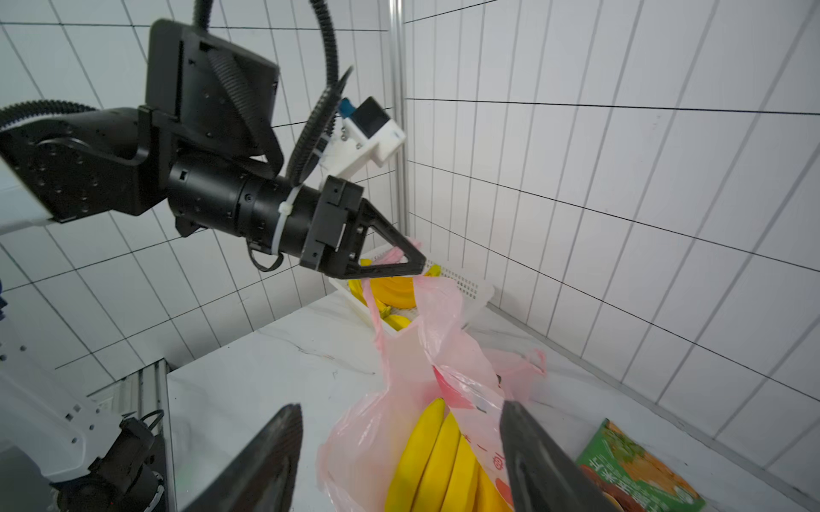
[request] Hey, is the yellow banana located at 425,432 within 20cm of your fingertips right now? (Y/N)
[reply] N
